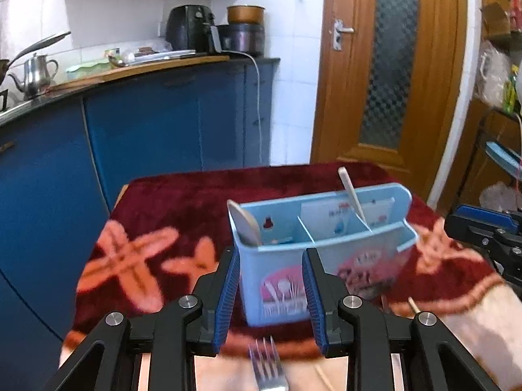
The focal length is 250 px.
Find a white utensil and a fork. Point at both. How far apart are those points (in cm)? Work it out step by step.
White utensil: at (248, 229), depth ≈ 17.9 cm
Fork: at (268, 369), depth ≈ 18.0 cm
Difference across the image ≈ 13.2 cm
Depth difference = 18.0 - 17.9 = 0.1 cm
Total distance = sqrt(difference across the image^2 + depth difference^2) = sqrt(13.2^2 + 0.1^2) = 13.2 cm
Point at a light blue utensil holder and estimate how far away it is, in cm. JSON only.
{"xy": [369, 258], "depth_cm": 20.8}
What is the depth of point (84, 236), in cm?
53.3
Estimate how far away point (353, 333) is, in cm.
6.6
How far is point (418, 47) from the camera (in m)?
1.057
